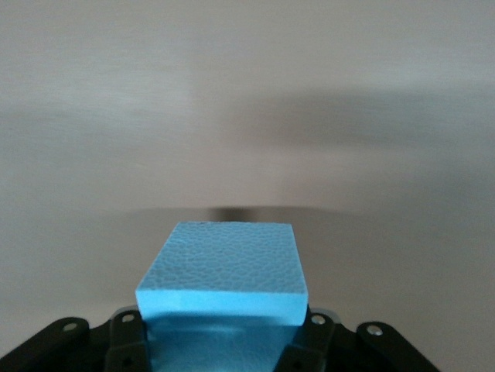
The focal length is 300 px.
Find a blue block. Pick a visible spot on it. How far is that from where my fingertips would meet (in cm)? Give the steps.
Where the fingertips would meet: pixel (231, 302), depth ≈ 16.4 cm
Blue block: pixel (219, 274), depth ≈ 11.7 cm
Forward = object depth − fingertip depth = 11.7 − 16.4 = -4.7 cm
Right of the fingertips ≈ -0.2 cm
Down from the fingertips ≈ -2.9 cm
Distance = √(forward² + right² + down²) = √((-4.7)² + (-0.2)² + (-2.9)²) = 5.5 cm
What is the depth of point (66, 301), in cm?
21.7
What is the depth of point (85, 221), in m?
0.202
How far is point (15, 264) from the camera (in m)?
0.212
